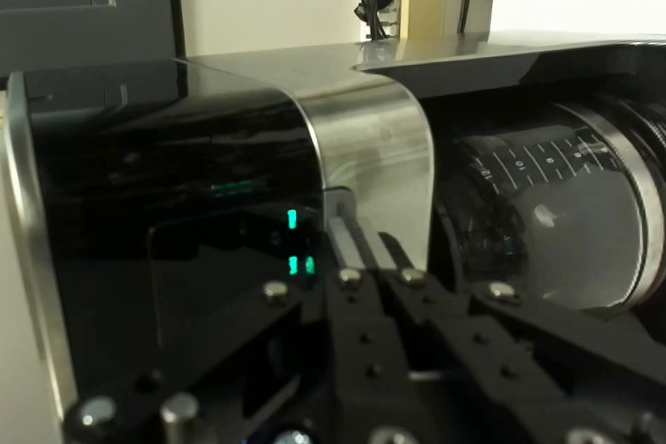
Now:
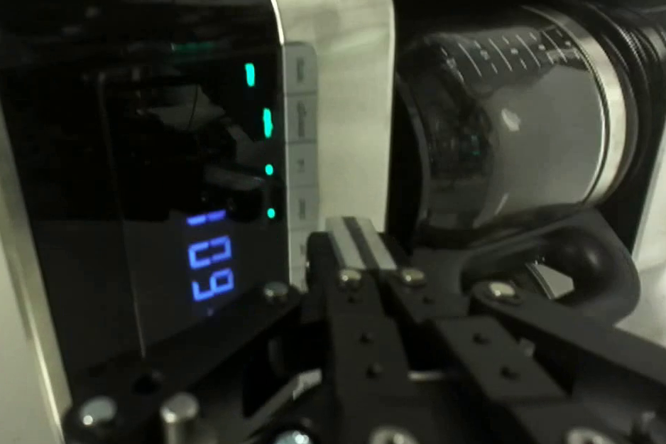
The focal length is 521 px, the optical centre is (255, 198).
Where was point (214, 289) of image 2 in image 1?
hidden
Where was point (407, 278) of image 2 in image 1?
on the gripper
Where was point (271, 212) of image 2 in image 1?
hidden
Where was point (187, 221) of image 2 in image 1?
hidden
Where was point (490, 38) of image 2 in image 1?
[518, 138]
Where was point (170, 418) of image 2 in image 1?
on the gripper
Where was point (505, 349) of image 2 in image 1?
on the gripper
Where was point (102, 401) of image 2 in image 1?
on the gripper
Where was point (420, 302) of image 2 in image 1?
on the gripper
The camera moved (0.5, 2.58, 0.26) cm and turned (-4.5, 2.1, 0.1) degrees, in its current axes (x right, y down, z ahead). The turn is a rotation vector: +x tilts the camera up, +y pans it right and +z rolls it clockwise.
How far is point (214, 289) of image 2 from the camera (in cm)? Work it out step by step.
Same point in image 1: hidden, so can't triangulate
Depth: about 18.1 cm
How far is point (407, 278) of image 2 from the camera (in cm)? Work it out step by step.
Same point in image 1: it moves with the camera, so can't triangulate
Depth: about 13.0 cm
